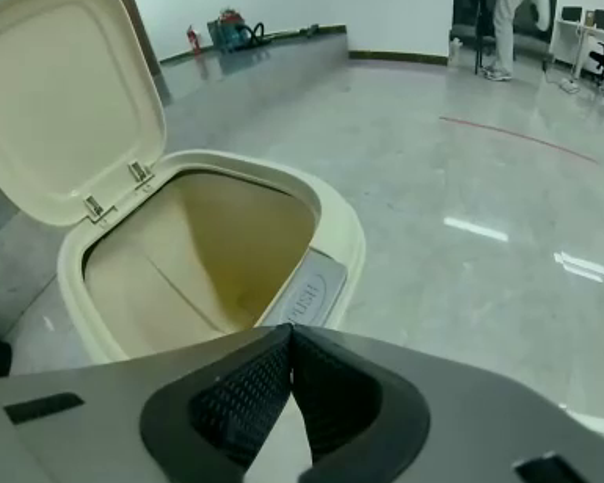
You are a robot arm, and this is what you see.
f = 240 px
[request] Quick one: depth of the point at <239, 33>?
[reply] 1875mm
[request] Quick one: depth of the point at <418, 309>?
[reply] 494mm
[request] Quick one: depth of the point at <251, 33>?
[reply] 1883mm
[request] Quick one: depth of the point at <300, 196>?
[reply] 198mm
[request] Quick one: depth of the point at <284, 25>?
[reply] 2022mm
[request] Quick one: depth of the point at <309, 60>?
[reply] 1517mm
